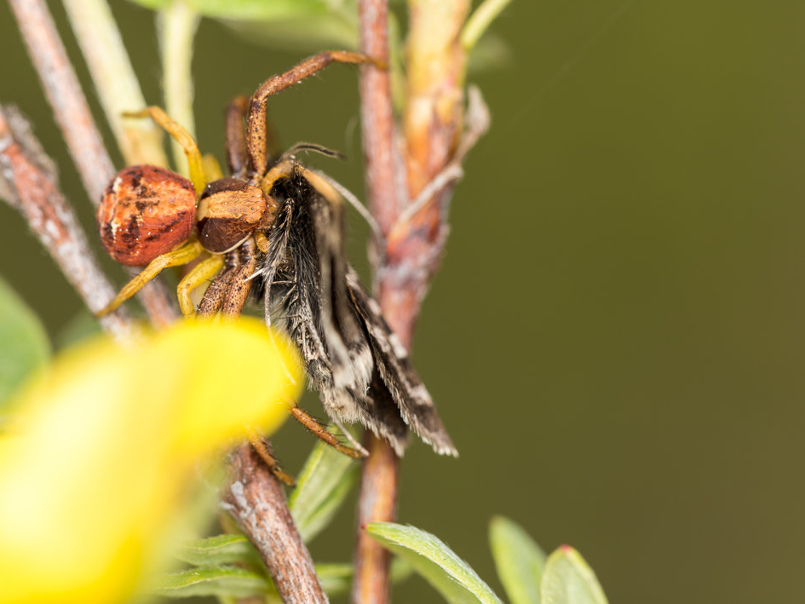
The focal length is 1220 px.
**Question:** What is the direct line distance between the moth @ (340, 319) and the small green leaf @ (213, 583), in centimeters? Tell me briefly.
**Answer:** Close to 1.2 centimetres.

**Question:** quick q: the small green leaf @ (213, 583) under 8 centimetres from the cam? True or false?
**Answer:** true

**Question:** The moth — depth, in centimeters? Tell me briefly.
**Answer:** I'd say 5.0 centimetres.

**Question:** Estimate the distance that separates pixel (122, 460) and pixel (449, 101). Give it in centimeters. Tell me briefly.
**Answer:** Somewhere around 2.9 centimetres.

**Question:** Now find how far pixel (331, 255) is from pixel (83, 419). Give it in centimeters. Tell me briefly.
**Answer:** Somewhere around 1.7 centimetres.

